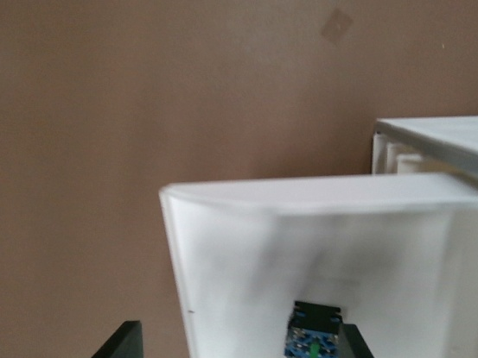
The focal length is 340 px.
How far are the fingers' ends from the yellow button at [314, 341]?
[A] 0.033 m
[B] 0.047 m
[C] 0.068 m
[C]
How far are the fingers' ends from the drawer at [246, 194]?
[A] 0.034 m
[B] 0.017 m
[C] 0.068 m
[C]
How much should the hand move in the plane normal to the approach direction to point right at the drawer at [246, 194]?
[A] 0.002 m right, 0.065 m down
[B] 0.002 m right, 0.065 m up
[B]
